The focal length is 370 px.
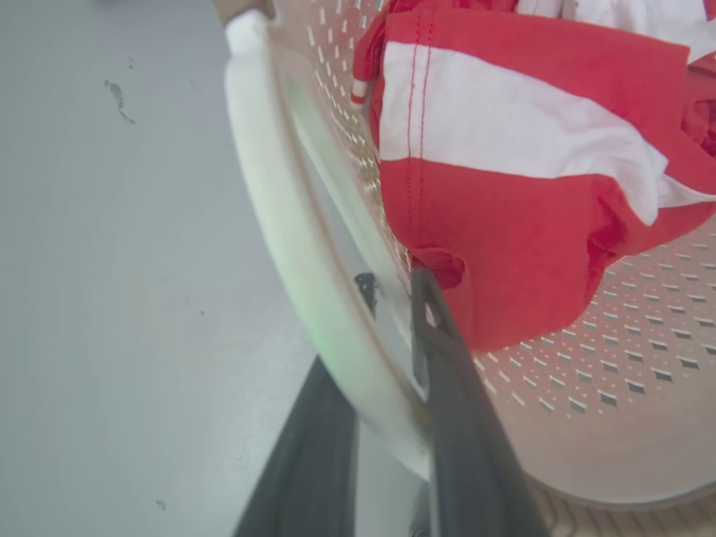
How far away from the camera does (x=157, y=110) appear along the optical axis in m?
0.34

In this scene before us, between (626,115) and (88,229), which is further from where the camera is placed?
(88,229)

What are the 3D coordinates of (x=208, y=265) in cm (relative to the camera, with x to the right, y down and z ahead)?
(-13.5, -0.3, 35.3)

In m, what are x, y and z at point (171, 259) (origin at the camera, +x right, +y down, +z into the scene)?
(-0.168, -0.009, 0.356)

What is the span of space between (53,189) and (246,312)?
209 mm

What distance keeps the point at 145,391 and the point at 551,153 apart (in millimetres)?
405

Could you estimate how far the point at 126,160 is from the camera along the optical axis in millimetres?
349

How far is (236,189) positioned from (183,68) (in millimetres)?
113

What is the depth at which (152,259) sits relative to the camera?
0.36 metres

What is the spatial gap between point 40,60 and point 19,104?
0.147 ft

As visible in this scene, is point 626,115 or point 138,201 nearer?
point 626,115

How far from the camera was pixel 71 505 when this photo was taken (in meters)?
0.40

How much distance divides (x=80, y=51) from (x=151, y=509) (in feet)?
1.48

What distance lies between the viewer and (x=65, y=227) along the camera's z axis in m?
0.36

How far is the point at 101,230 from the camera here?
360 millimetres

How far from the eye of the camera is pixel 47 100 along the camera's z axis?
1.135ft

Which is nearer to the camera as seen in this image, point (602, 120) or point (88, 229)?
point (602, 120)

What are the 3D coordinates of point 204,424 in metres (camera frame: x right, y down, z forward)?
(-0.151, 0.155, 0.386)

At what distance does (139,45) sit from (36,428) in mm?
387

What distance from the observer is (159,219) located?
0.35m

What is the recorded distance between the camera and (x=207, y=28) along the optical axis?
0.32m
